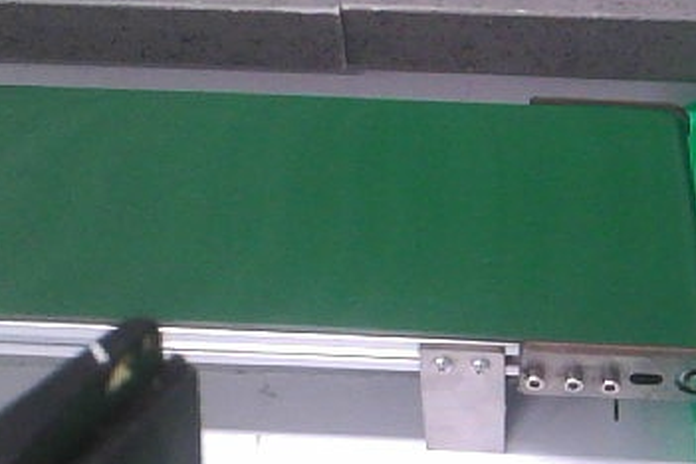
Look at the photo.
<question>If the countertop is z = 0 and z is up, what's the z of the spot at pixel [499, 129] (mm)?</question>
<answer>about 0 millimeters</answer>
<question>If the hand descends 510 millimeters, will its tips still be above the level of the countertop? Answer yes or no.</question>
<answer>no</answer>
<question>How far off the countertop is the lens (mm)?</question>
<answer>about 318 millimeters</answer>
